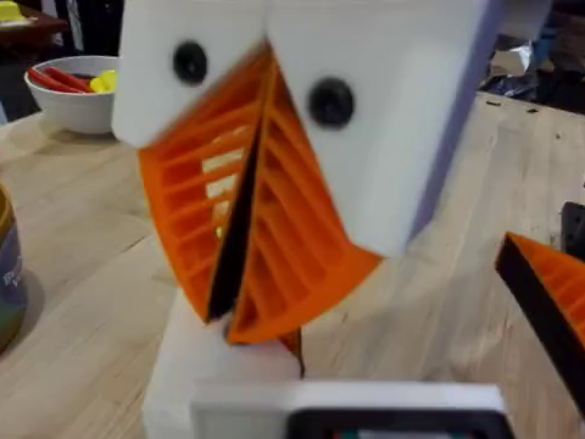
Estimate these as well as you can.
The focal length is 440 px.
Which one is more in the foreground, the spot at pixel column 207, row 76 or the spot at pixel column 477, row 24? Use a full sentence. Comparing how far the spot at pixel column 207, row 76 and the spot at pixel column 477, row 24 are from the camera, the nearer is the spot at pixel column 477, row 24.
The spot at pixel column 289, row 101 farther than the spot at pixel column 432, row 404 by? (in centimeters) Use a full sentence. The distance from the camera to the spot at pixel column 289, row 101 exceeds that to the spot at pixel column 432, row 404 by 4.1 cm.
How far off is the spot at pixel column 206, row 82 from whoever took this picture? (in centimeters) Use a full sentence. The camera is separated from the spot at pixel column 206, row 82 by 12.9 cm.
Are the camera and the spot at pixel column 369, row 195 separated by more than 16 cm? Write 1 for yes and 0 for no. 0
Need depth of the spot at pixel column 391, row 183 from the camera. (in centimeters) Use a full sentence. Looking through the camera, the spot at pixel column 391, row 183 is about 10.6 cm away.
How far is the spot at pixel column 289, row 101 to the spot at pixel column 432, row 404? (in centimeters) Use a full sentence. The spot at pixel column 289, row 101 and the spot at pixel column 432, row 404 are 8.4 cm apart.
